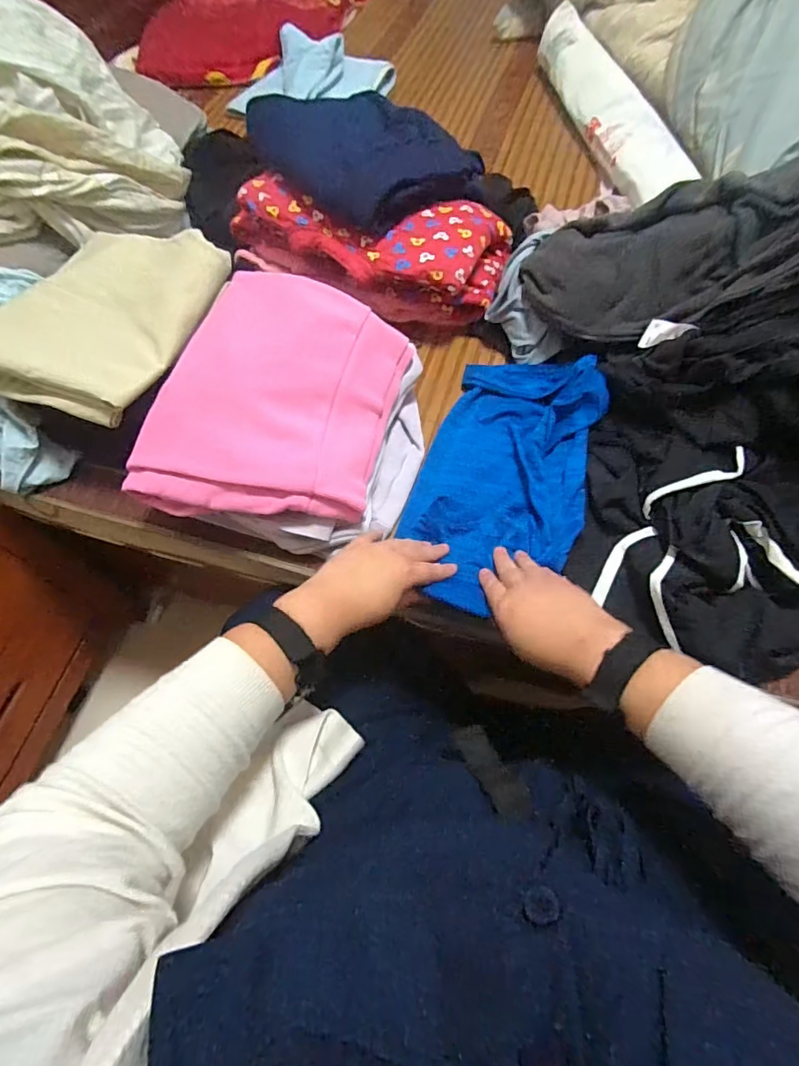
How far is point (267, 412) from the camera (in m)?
0.495
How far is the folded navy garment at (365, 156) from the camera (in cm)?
69.9
